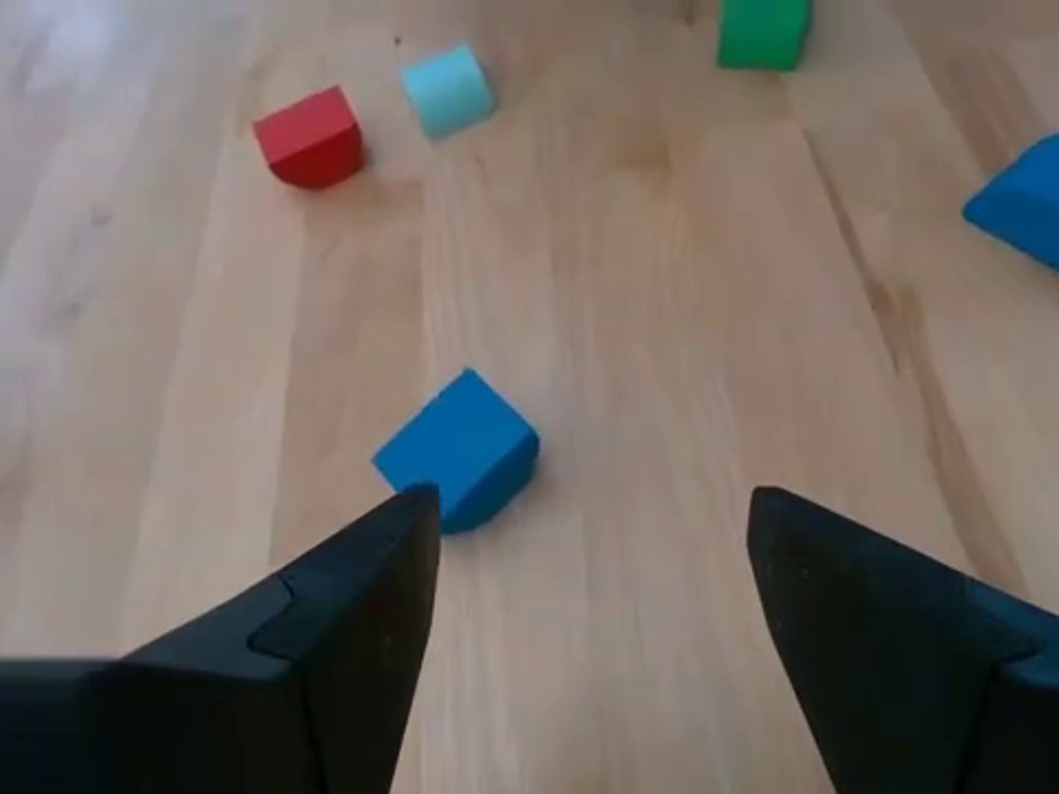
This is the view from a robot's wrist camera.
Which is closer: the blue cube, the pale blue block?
The blue cube is the nearer one.
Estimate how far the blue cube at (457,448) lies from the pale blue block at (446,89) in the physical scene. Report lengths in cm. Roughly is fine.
My estimate is 16cm.
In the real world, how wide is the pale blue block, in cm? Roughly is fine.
It measures about 3cm.
